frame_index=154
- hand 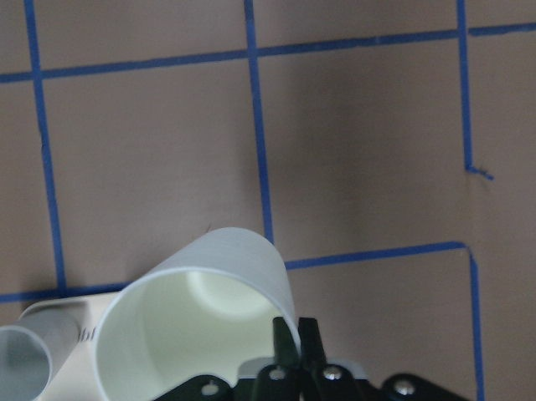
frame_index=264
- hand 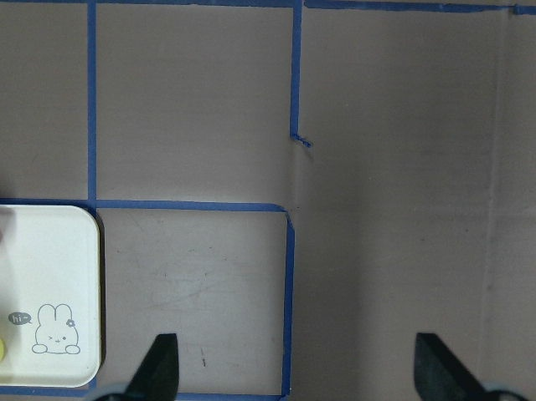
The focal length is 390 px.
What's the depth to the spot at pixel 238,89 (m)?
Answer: 0.459 m
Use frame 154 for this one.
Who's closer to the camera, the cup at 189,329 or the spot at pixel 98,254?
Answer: The cup at 189,329
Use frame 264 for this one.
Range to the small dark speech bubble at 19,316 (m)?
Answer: 0.476 m
